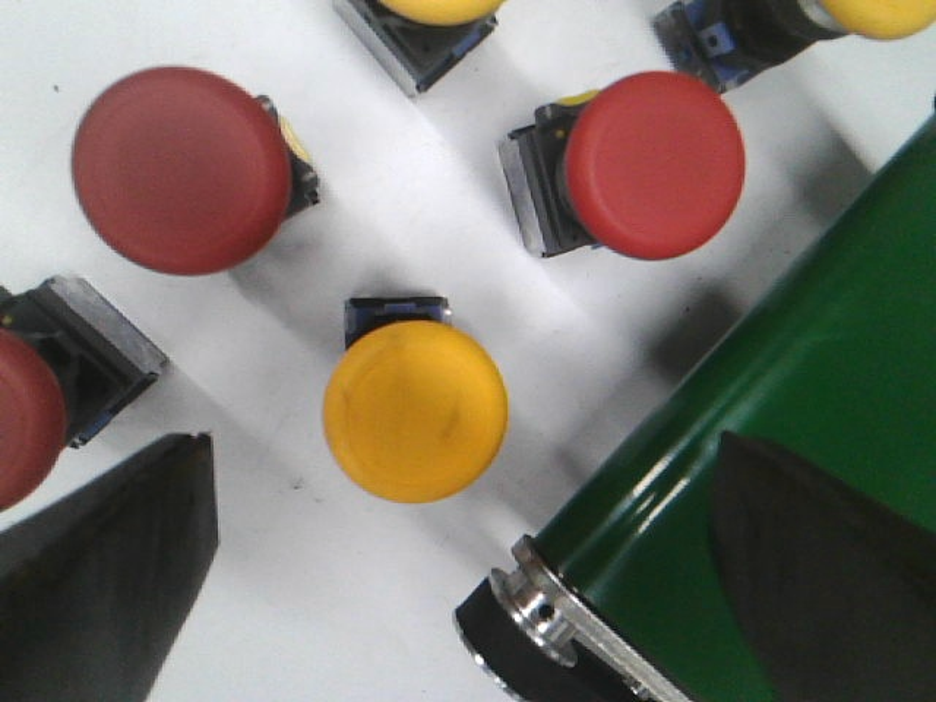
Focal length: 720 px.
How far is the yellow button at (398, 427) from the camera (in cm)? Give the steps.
Actual size ≈ 3.8 cm
Endpoints: (350, 476), (479, 347)
Size in pixels = √((479 − 350)² + (476 − 347)²) = 182 px
Distance = focal length × actual size ÷ size in pixels = 720 × 3.8 ÷ 182 = 15.0 cm
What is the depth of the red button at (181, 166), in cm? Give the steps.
Actual size ≈ 3.7 cm
Endpoints: (181, 68), (181, 272)
Size in pixels = 272 − 68 = 204 px
Distance = focal length × actual size ÷ size in pixels = 720 × 3.7 ÷ 204 = 13.1 cm
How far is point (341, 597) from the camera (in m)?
0.23
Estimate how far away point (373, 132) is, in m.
0.21
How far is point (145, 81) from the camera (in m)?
0.13
